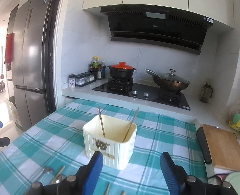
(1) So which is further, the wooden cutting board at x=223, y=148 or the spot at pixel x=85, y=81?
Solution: the spot at pixel x=85, y=81
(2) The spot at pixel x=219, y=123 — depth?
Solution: 62.7 centimeters
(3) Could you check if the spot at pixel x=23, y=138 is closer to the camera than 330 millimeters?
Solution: nope
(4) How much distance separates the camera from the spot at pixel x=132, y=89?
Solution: 106.9 centimeters
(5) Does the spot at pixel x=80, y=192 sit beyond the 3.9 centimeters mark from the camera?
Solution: yep
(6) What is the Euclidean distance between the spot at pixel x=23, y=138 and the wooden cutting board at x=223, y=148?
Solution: 92.8 centimeters
